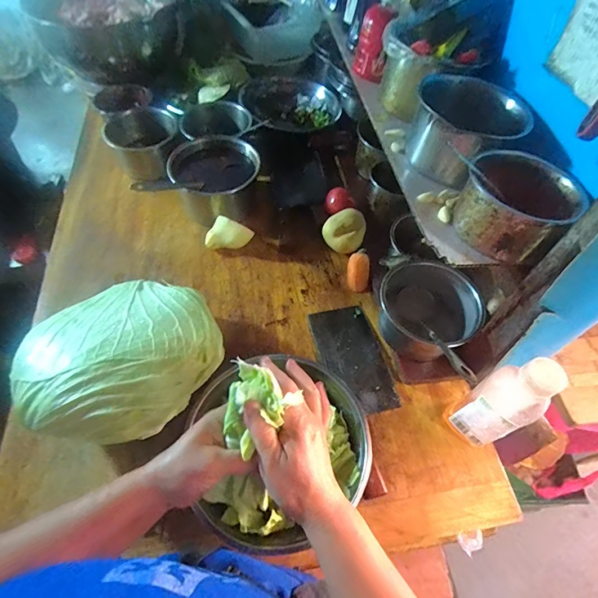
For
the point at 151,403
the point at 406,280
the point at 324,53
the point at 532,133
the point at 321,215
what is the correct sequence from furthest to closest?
the point at 324,53
the point at 321,215
the point at 406,280
the point at 532,133
the point at 151,403

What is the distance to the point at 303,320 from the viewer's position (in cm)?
65.9

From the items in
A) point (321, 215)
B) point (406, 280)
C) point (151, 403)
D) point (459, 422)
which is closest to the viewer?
point (151, 403)

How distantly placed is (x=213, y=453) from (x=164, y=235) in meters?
0.527

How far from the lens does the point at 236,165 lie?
0.763 meters

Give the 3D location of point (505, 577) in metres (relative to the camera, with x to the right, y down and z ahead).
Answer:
(0.609, 0.821, 1.121)

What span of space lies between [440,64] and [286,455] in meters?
0.581

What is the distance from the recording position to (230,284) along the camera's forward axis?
2.277 ft

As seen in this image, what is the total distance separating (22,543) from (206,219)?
0.566 m

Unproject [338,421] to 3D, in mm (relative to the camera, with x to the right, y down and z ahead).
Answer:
(55, 172, 535)

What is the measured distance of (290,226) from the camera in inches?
30.34

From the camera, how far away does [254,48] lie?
0.982 metres

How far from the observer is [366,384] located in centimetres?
59.5

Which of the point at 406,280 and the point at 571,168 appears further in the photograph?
the point at 406,280

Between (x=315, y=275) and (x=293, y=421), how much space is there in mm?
396

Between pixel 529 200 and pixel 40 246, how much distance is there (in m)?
0.899

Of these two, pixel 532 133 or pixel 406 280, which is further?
pixel 406 280

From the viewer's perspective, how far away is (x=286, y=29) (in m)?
0.978

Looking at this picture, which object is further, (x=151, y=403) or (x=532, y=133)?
(x=532, y=133)

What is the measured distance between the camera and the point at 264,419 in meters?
0.347

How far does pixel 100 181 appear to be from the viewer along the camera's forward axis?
2.743ft

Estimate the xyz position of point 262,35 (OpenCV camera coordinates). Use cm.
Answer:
(-9.3, -67.8, 97.8)

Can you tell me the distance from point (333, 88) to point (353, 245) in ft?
1.497
